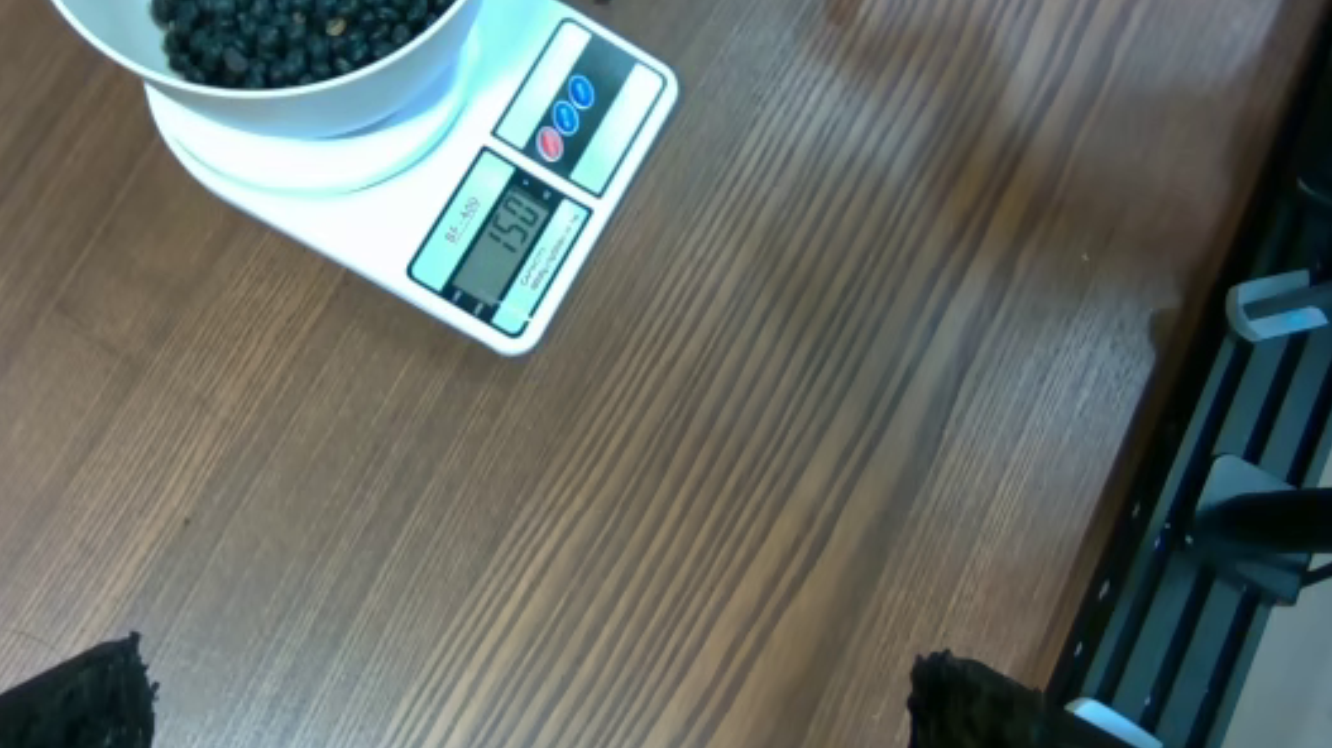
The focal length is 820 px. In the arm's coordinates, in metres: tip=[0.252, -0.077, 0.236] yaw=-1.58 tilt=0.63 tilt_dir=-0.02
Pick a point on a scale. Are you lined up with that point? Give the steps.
Scale: pixel (526, 198)
Where the gripper would land if it went straight down: (546, 585)
Error right in the picture ~ -0.011 m
Error up in the picture ~ 0.164 m
Picture right, in the arm's axes = (cos(yaw), sin(yaw)) = (cos(-1.58), sin(-1.58)) = (-0.009, -1.000)
Picture up, in the arm's axes = (-sin(yaw), cos(yaw)) = (1.000, -0.009)
Move = error right * picture right + error up * picture up = -0.011 * (-0.009, -1.000) + 0.164 * (1.000, -0.009) = (0.164, 0.010) m
Goal = tip + move = (0.252, -0.077) + (0.164, 0.010) = (0.416, -0.067) m
Distance to move = sqrt(0.164**2 + 0.010**2) = 0.164 m
Lined up (within 0.02 m)? 0.164 >= 0.02, so no
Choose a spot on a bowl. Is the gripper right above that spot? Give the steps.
Bowl: pixel (286, 97)
Where the gripper would land if it went straight down: (546, 585)
Error right in the picture ~ -0.086 m
Error up in the picture ~ 0.160 m
Picture right, in the arm's axes = (cos(yaw), sin(yaw)) = (cos(-1.58), sin(-1.58)) = (-0.009, -1.000)
Picture up, in the arm's axes = (-sin(yaw), cos(yaw)) = (1.000, -0.009)
Move = error right * picture right + error up * picture up = -0.086 * (-0.009, -1.000) + 0.160 * (1.000, -0.009) = (0.161, 0.085) m
Goal = tip + move = (0.252, -0.077) + (0.161, 0.085) = (0.413, 0.008) m
Distance to move = sqrt(0.161**2 + 0.085**2) = 0.182 m
Lined up (within 0.02 m)? 0.182 >= 0.02, so no
